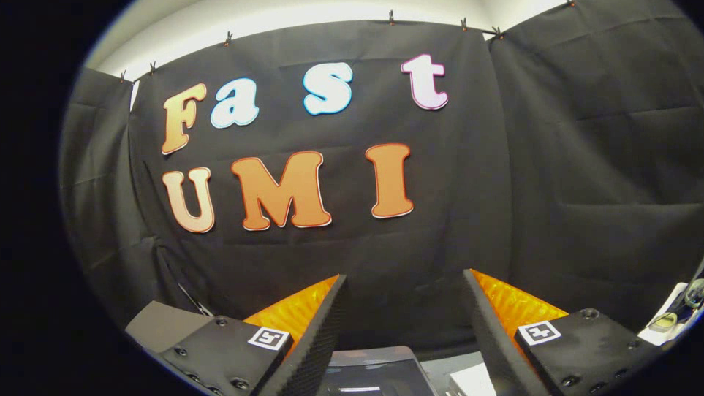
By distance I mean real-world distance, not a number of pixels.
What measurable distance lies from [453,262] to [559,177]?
2.096ft

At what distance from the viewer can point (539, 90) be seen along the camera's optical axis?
69.3cm

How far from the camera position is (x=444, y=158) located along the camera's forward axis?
942mm

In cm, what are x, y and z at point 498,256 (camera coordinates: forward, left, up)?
(94.9, -67.0, -33.3)

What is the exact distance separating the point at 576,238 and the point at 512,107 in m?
0.73

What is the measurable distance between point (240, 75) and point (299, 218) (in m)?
0.79

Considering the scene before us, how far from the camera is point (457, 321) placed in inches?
41.04

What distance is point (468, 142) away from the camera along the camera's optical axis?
36.48 inches

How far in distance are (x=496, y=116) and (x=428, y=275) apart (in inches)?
35.73

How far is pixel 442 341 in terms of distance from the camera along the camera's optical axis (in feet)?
3.49

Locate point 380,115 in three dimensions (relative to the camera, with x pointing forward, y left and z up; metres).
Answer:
(0.913, -0.105, 0.381)

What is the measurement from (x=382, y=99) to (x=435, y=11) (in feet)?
2.57

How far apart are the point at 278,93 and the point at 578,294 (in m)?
1.62

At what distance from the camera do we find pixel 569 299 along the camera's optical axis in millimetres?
619

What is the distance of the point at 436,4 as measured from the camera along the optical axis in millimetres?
875

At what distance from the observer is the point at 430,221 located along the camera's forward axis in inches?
38.08

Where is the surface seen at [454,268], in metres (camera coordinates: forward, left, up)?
(0.990, -0.454, -0.384)

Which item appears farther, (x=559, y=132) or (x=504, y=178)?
(x=504, y=178)

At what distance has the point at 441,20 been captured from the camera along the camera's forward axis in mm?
880
